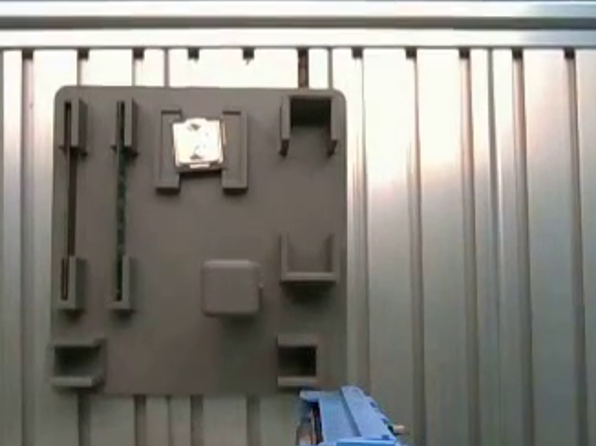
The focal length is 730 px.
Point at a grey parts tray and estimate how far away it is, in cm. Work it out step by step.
Location: (200, 216)
Edge pixels: (198, 393), (201, 89)
Span in pixels = sqrt((201 - 198)^2 + (393 - 89)^2) = 304 px
Real span: about 21.4 cm
Distance from the camera = focal length * real span / span in pixels = 730 * 21.4 / 304 = 51.4 cm
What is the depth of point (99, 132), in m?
0.507
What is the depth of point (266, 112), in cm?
51.5
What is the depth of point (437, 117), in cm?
53.3
